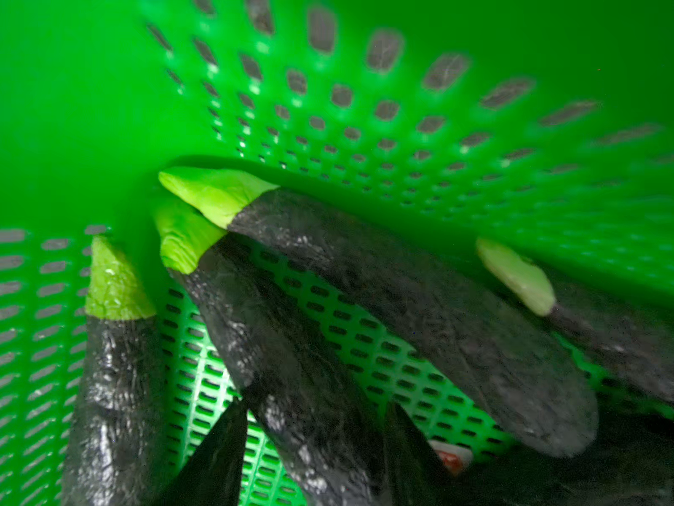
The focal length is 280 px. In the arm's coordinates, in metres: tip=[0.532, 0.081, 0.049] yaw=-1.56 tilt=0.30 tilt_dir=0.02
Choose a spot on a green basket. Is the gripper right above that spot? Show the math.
Green basket: pixel (39, 109)
Spot straight below the gripper: (321, 415)
Offset right in the image ≈ -0.058 m
Offset up in the image ≈ 0.083 m
Image right, in the arm's axes = (cos(yaw), sin(yaw)) = (cos(-1.56), sin(-1.56)) = (0.011, -1.000)
Image up, in the arm's axes = (-sin(yaw), cos(yaw)) = (1.000, 0.011)
Move = offset right * image right + offset up * image up = -0.058 * (0.011, -1.000) + 0.083 * (1.000, 0.011) = (0.082, 0.059) m
Target = tip + move = (0.532, 0.081) + (0.082, 0.059) = (0.614, 0.140) m
Length of the move = sqrt(0.082^2 + 0.059^2) = 0.101 m
Lined up (within 0.02 m)? 0.101 >= 0.02, so no
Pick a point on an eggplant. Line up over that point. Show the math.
Eggplant: pixel (280, 351)
Spot straight below the gripper: (321, 415)
Offset right in the image ≈ -0.013 m
Offset up in the image ≈ 0.022 m
Image right, in the arm's axes = (cos(yaw), sin(yaw)) = (cos(-1.56), sin(-1.56)) = (0.011, -1.000)
Image up, in the arm's axes = (-sin(yaw), cos(yaw)) = (1.000, 0.011)
Move = offset right * image right + offset up * image up = -0.013 * (0.011, -1.000) + 0.022 * (1.000, 0.011) = (0.022, 0.013) m
Target = tip + move = (0.532, 0.081) + (0.022, 0.013) = (0.554, 0.094) m
Length of the move = sqrt(0.022^2 + 0.013^2) = 0.026 m
Lined up before the move (within 0.02 m)? 0.026 >= 0.02, so no
